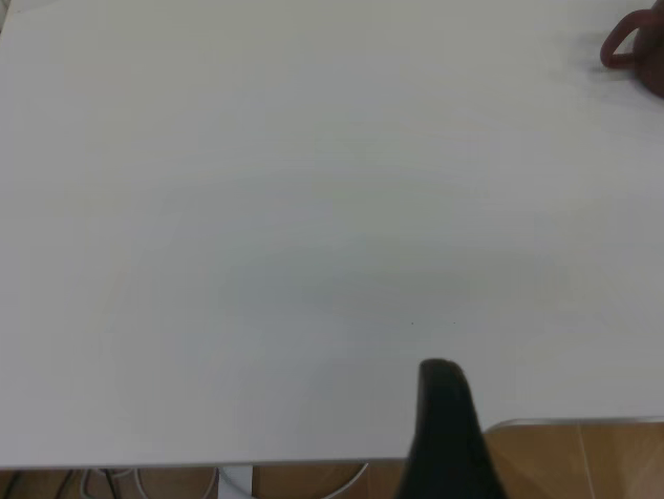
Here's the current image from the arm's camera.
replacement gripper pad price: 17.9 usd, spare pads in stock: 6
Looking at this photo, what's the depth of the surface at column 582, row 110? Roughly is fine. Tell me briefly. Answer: Close to 57cm.
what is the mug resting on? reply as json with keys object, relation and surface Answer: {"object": "mug", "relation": "on", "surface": "white table"}
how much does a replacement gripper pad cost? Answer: 17.9 usd
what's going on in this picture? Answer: it's a view down onto a mostly empty white tabletop, with part of a dark red mug at the top right, a dark gripper part at the bottom, and some cables over a brown floor below the table edge.
